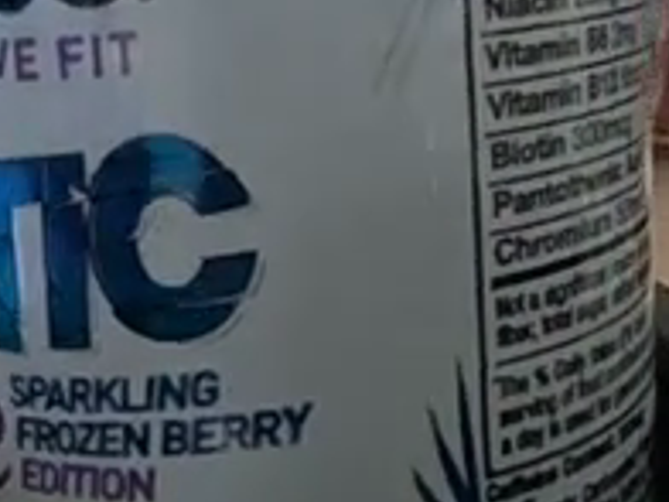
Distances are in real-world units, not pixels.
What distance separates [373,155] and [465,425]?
19 mm

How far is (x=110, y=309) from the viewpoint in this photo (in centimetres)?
7.1

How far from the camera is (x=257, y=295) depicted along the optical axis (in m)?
0.071

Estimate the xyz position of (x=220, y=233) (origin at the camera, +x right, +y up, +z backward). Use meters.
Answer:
(-0.007, 0.001, -0.070)

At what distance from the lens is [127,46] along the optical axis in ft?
0.219

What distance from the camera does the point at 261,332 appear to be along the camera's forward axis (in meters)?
0.071

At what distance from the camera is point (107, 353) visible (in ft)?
0.235

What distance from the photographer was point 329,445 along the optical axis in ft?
0.241

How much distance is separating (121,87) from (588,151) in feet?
0.105

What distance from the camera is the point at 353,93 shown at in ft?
0.226

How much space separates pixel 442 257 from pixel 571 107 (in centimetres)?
1.4

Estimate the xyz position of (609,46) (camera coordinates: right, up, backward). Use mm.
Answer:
(18, 14, -79)

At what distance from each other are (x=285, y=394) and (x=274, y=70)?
0.068 ft

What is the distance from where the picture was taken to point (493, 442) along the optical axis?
7.6 centimetres

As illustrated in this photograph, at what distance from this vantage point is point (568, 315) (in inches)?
3.09

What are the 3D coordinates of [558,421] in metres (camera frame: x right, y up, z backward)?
(0.014, -0.011, -0.079)

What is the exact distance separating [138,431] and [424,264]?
0.021 meters
